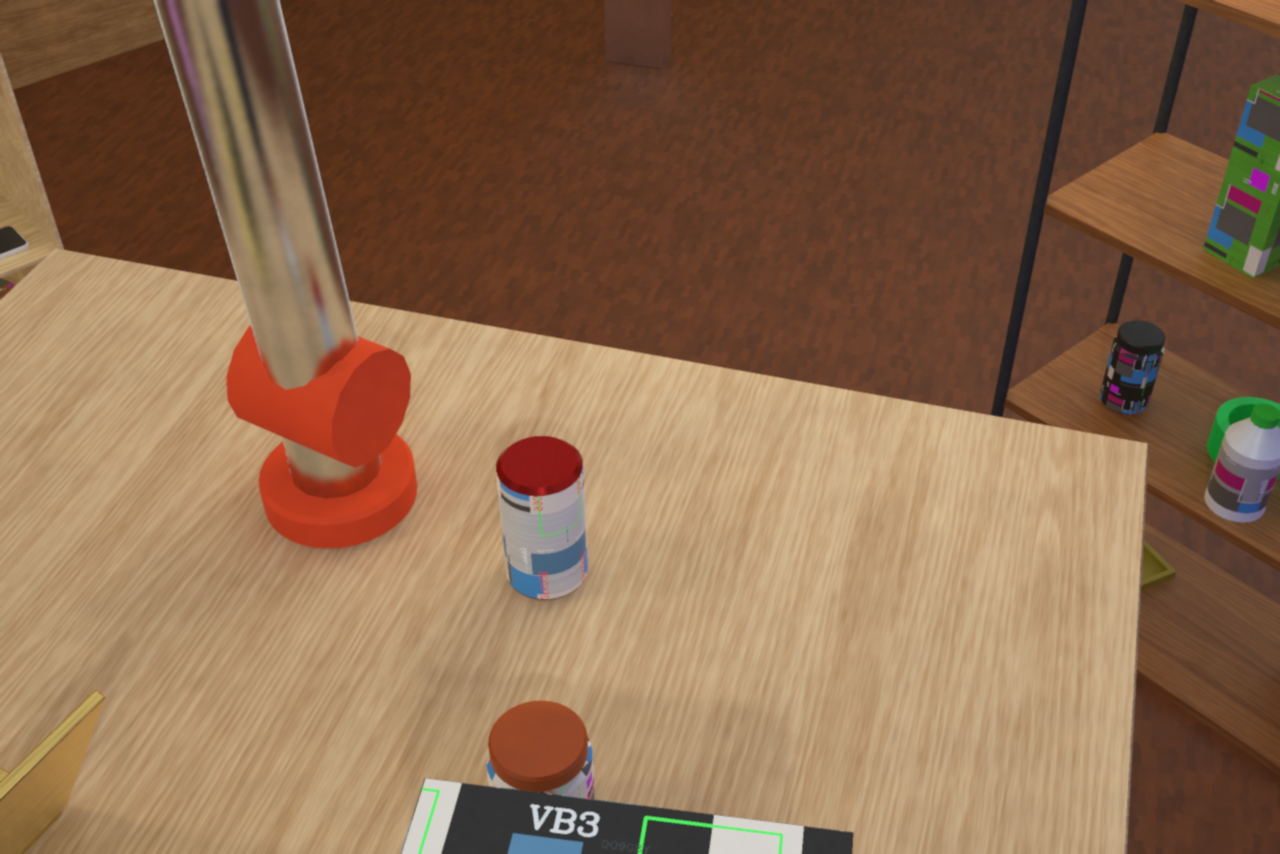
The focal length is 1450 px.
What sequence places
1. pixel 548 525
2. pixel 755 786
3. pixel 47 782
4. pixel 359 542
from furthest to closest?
pixel 359 542
pixel 548 525
pixel 755 786
pixel 47 782

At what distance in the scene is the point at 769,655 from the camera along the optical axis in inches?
43.58

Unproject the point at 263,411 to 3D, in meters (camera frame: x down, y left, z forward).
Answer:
(-0.012, 0.294, 1.134)

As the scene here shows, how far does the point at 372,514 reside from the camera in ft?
3.879

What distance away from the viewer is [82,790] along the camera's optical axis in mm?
1020

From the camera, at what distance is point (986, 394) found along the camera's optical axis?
7.878 feet

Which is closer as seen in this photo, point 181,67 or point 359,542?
point 181,67

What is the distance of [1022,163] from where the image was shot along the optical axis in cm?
295.2

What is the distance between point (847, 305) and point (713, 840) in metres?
1.994

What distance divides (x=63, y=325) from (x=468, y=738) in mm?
668

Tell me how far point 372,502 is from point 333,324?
0.171 metres

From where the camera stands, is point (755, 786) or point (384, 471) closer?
point (755, 786)

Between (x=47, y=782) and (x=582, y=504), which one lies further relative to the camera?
(x=582, y=504)

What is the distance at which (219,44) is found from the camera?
90.9 centimetres

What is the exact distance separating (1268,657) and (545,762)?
1.382 meters

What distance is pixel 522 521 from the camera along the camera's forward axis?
1093 mm

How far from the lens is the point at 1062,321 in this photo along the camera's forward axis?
2550 millimetres

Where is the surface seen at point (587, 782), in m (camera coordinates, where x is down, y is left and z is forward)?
(0.230, 0.034, 0.941)

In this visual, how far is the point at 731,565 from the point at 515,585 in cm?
17.5

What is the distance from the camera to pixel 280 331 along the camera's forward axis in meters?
1.073

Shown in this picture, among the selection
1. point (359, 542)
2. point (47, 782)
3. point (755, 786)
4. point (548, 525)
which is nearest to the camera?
point (47, 782)

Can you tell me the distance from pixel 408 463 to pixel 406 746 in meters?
0.267

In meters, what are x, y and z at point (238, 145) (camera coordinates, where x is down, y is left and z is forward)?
(-0.186, 0.265, 0.959)
